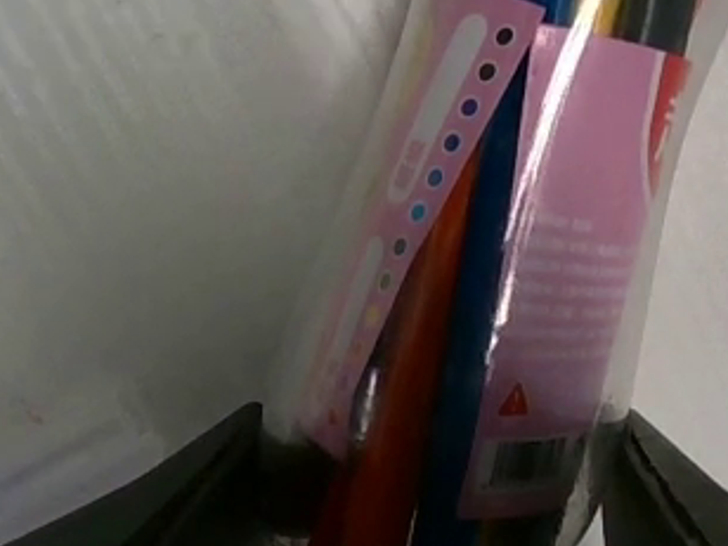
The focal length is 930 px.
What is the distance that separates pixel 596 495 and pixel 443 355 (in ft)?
0.11

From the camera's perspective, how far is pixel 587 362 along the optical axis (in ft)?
0.39

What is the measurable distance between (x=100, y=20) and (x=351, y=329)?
62 millimetres

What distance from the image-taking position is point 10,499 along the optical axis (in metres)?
0.16

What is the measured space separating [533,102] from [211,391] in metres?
0.07

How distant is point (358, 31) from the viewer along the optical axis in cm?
14.4

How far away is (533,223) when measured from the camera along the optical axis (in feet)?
0.37

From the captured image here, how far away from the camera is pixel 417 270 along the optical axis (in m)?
0.12

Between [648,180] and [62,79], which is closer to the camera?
[648,180]

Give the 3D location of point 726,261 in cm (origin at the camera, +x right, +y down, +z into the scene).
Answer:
(6.2, -0.2, 15.3)

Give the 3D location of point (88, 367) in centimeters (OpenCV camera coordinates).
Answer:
(-4.3, 1.5, 15.3)

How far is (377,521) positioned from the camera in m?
0.12

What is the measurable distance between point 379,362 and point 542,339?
21mm

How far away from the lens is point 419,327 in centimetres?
11.6

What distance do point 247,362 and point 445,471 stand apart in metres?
0.05

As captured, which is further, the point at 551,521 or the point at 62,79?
the point at 62,79

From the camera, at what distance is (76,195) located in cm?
14.8

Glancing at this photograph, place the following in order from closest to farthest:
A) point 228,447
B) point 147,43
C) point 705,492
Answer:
1. point 705,492
2. point 228,447
3. point 147,43

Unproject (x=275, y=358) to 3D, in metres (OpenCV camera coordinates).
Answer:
(-0.014, 0.014, 0.154)

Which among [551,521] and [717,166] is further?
[717,166]

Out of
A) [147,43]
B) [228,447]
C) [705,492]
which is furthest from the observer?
[147,43]

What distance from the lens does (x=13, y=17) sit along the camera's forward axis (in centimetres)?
14.2

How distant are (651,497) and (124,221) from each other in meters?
0.09
